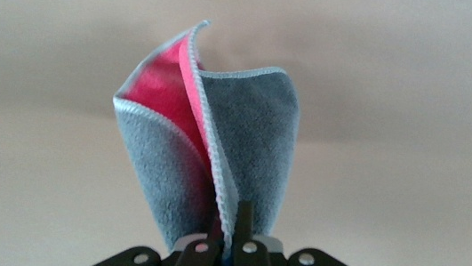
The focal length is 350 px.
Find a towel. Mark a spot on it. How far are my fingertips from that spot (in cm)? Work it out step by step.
Where the fingertips would meet: at (236, 221), depth ≈ 16.4 cm
Towel: at (210, 135), depth ≈ 16.9 cm
Forward = object depth - fingertip depth = 16.9 - 16.4 = 0.5 cm
Right of the fingertips ≈ -1.3 cm
Down from the fingertips ≈ -4.1 cm
Total distance = √(forward² + right² + down²) = √(0.5² + (-1.3)² + (-4.1)²) = 4.3 cm
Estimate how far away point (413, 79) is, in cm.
42.0
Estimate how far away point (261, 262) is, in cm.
10.9
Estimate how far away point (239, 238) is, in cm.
12.5
